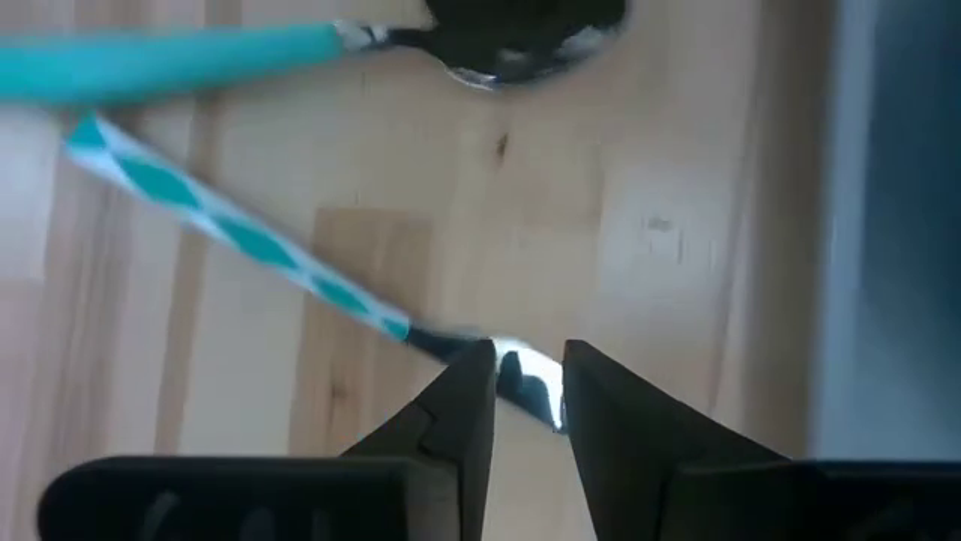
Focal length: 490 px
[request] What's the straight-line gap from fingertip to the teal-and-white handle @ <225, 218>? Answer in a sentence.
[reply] It measures 102 millimeters.
